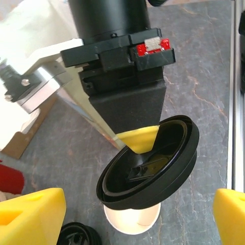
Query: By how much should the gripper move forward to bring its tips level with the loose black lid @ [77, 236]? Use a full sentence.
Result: For the fingertips to be even with the loose black lid @ [77, 236], the arm must advance 16.6 centimeters.
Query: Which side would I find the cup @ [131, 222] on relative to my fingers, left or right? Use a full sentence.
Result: The cup @ [131, 222] is positioned to the gripper's left.
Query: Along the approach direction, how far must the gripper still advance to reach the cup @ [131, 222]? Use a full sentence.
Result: The cup @ [131, 222] lies ahead of the gripper tips, along the gripper axis, by 14.0 centimeters.
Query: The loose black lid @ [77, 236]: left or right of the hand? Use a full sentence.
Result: To reach the loose black lid @ [77, 236], the hand has to go left.
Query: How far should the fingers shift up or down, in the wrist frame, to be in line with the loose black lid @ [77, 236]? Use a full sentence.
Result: The gripper's vertical error to the loose black lid @ [77, 236], expressed in its own frame, is 27.2 centimeters down.
